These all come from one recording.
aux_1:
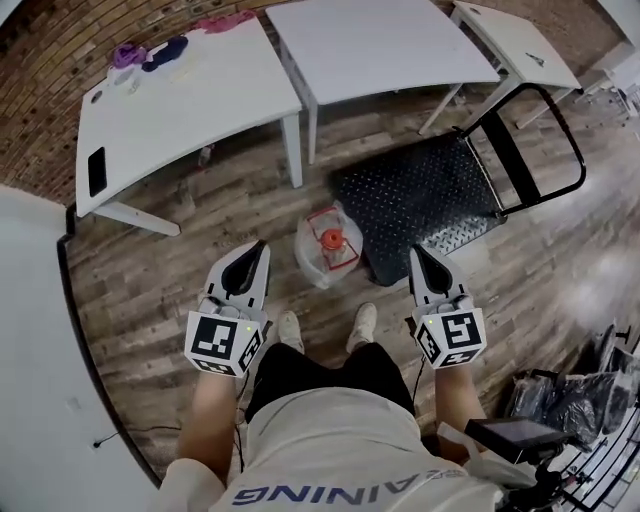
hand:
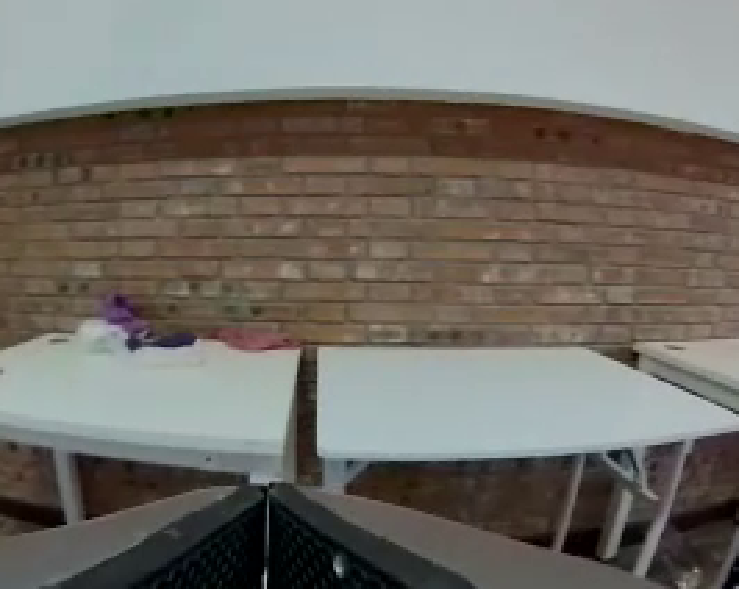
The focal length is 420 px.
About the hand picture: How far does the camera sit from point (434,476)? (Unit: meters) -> 1.263 m
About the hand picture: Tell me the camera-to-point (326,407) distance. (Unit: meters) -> 0.748 m
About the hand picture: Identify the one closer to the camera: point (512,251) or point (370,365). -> Point (370,365)
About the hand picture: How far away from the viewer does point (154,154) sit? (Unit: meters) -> 1.060 m
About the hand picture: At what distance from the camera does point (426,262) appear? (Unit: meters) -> 1.184 m
